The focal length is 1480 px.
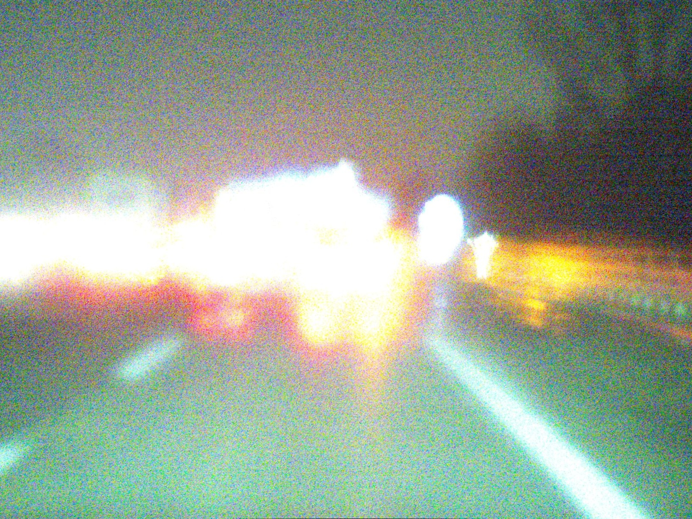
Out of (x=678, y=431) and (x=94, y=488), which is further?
(x=678, y=431)

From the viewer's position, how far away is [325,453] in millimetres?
10704

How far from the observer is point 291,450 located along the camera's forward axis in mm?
10929

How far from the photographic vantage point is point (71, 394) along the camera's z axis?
46.1 feet

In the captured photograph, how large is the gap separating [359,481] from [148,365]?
8177 millimetres

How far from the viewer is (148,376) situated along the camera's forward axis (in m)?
16.4

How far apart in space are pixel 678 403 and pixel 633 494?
5.58 m

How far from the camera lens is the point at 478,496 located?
889cm

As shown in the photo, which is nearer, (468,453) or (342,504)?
(342,504)

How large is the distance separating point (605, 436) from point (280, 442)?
2547 mm

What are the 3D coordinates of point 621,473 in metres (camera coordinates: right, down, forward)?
(1.83, 1.42, 9.87)

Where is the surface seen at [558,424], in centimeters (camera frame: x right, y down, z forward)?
(178, 137, 1239)

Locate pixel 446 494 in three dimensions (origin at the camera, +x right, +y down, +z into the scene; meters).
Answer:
(0.60, 1.41, 8.93)

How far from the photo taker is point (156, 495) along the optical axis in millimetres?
8730

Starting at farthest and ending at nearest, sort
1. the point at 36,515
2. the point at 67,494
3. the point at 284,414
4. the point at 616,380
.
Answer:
the point at 616,380 > the point at 284,414 > the point at 67,494 > the point at 36,515

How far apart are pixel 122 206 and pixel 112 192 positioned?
0.64 meters

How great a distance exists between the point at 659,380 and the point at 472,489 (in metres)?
7.64

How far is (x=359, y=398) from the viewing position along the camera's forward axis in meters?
14.0

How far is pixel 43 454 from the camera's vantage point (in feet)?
33.9

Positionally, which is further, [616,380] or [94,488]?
[616,380]

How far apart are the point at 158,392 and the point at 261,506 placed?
5.97 metres

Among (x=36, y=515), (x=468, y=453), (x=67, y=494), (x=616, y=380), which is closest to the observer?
(x=36, y=515)

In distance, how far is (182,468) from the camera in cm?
987
